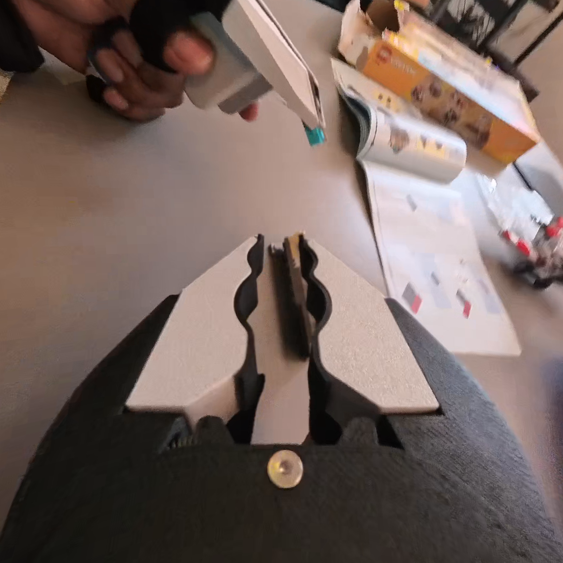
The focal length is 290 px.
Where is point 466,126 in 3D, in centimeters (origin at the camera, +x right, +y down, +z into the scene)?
(26.4, -22.1, 40.1)

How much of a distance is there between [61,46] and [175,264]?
15.0 centimetres

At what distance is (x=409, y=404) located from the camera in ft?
0.218

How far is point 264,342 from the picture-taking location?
183 millimetres

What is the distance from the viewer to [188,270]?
18.6 cm

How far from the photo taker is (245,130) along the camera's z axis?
261mm

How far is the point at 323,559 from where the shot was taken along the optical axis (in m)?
0.043

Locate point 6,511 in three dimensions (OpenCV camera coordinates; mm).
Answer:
(-105, 87, 119)

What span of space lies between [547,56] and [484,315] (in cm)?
330.9

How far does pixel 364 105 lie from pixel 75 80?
0.832 ft

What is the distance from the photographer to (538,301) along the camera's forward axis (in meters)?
0.306

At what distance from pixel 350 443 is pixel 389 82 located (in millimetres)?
467

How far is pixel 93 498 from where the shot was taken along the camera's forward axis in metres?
0.049

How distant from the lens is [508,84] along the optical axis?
0.466 m

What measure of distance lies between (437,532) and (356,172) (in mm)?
296

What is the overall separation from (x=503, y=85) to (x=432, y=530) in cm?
63.6

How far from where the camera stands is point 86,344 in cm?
15.1

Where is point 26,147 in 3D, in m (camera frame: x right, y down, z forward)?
(-0.159, -0.084, 0.182)
